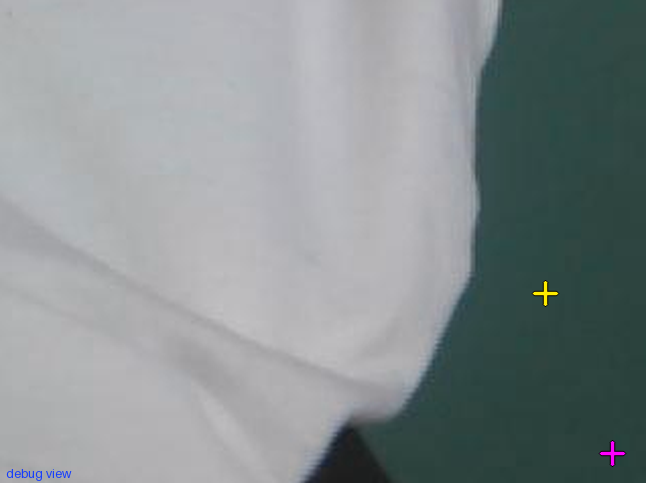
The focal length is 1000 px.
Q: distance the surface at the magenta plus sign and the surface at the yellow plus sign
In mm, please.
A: 60
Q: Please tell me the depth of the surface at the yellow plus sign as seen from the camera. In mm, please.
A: 378
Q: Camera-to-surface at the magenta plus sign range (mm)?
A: 360
